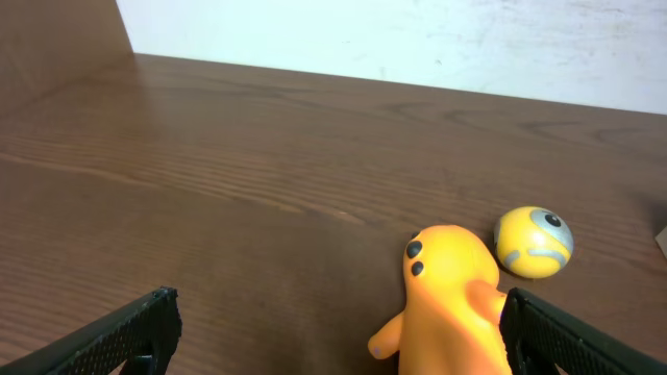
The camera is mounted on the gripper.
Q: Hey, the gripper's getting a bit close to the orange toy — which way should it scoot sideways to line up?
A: right
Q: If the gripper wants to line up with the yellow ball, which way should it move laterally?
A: right
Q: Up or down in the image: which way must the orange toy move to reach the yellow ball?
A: up
